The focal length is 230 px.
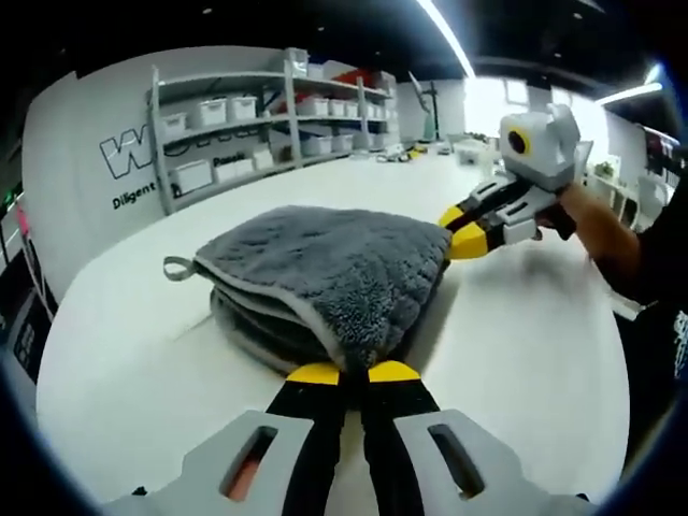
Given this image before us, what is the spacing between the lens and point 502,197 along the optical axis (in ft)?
0.607

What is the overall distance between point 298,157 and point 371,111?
2.052 metres

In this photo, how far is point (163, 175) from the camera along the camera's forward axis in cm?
132.9

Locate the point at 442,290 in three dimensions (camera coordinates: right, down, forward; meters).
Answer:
(0.086, 0.031, 0.195)

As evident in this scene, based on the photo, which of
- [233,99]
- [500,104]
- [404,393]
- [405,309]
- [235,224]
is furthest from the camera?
[500,104]

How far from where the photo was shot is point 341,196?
0.522 meters

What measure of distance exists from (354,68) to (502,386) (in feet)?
17.866

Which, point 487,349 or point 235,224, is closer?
point 487,349

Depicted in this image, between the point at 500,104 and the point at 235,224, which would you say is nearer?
the point at 235,224

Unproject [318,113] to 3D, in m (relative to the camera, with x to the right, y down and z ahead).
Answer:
(-0.383, -1.897, 2.581)

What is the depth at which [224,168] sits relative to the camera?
6.628 ft

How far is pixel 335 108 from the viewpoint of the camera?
2774mm

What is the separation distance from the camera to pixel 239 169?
216.8 cm

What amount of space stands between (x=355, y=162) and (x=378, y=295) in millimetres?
1168

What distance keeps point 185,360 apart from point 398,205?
16.15 inches

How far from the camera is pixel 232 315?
15.6cm

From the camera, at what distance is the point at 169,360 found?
138 millimetres

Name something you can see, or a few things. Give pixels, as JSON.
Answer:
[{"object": "folded grey towel", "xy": [321, 268]}, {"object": "white table", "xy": [140, 355]}]
